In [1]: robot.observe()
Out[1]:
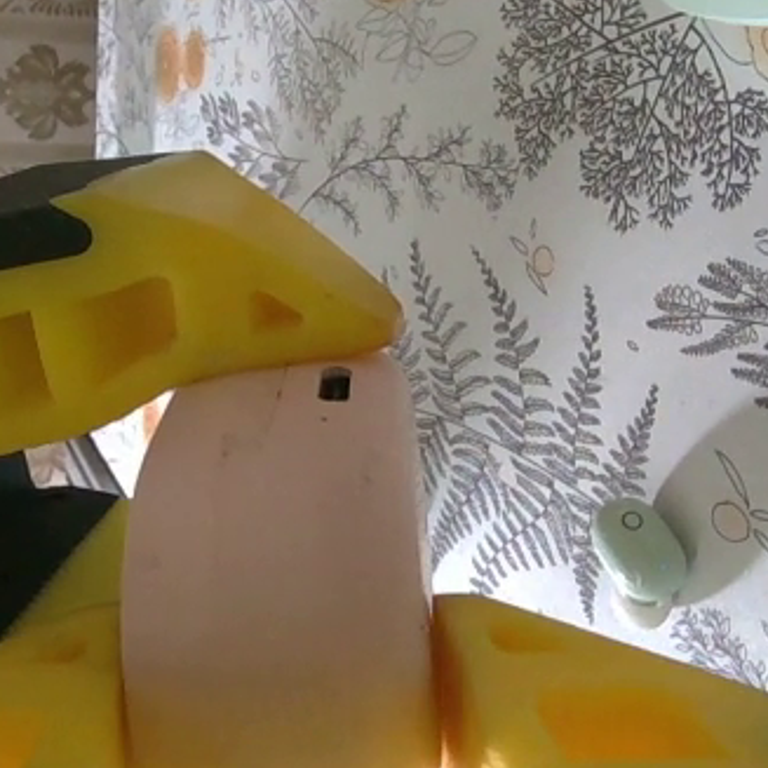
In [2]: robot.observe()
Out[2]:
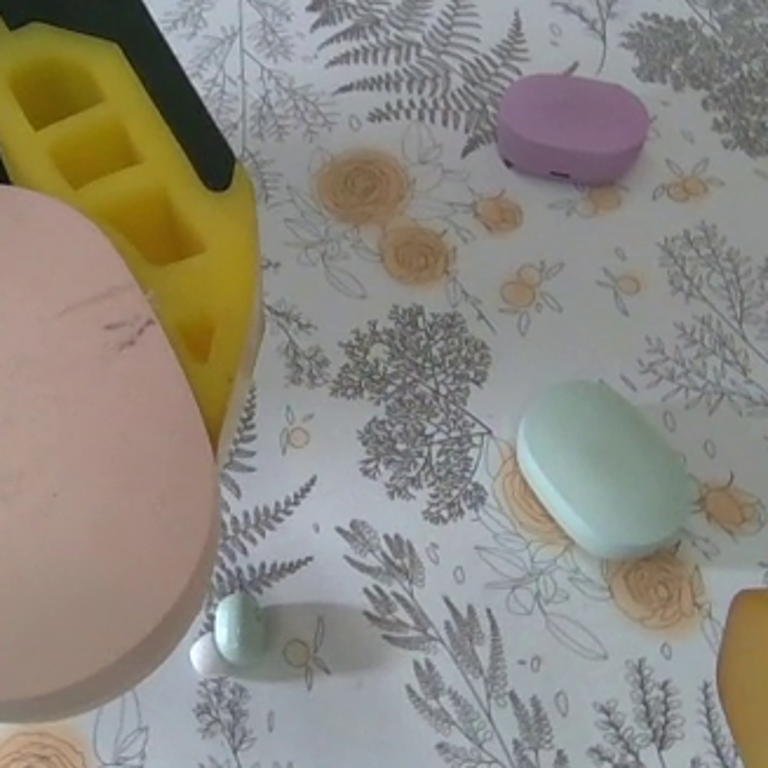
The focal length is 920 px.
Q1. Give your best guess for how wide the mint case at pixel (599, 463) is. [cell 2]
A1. 0.060 m.

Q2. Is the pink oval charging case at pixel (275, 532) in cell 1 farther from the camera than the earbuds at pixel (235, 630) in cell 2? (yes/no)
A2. No.

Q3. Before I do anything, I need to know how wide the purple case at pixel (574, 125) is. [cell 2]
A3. 0.057 m.

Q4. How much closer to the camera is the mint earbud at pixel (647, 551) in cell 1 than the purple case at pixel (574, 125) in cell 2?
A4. 0.181 m.

